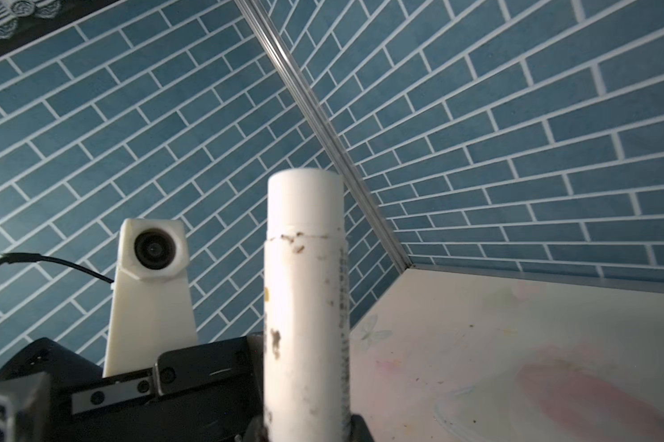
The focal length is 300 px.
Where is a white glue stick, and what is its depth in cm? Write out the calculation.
Position in the image: (306, 303)
Opposite edges: (264, 341), (348, 341)
Apparent size = 348 - 264 = 84 px
Actual size ≈ 2.3 cm
Depth = focal length × actual size / apparent size = 300 × 2.3 / 84 = 8.2 cm
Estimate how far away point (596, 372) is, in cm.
37.9
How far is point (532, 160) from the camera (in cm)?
45.6
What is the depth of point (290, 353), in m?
0.079
